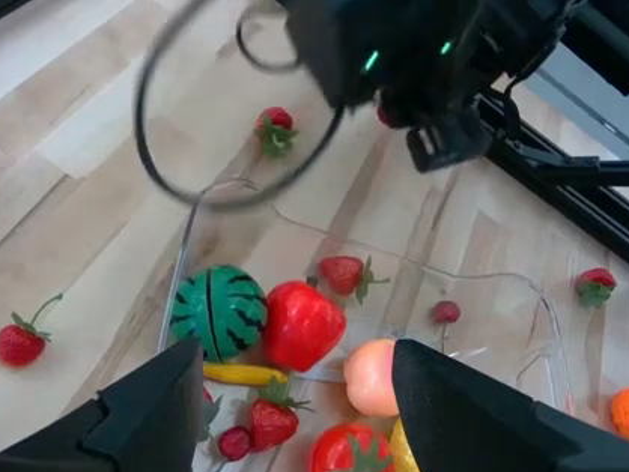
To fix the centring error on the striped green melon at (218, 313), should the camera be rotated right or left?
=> left
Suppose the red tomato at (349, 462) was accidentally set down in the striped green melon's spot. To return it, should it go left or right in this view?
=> right
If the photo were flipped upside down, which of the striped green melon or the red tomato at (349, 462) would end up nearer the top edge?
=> the red tomato
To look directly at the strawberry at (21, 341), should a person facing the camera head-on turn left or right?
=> right
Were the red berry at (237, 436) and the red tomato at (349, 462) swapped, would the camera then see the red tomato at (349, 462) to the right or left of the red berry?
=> left
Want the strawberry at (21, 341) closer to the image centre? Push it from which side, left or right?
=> left
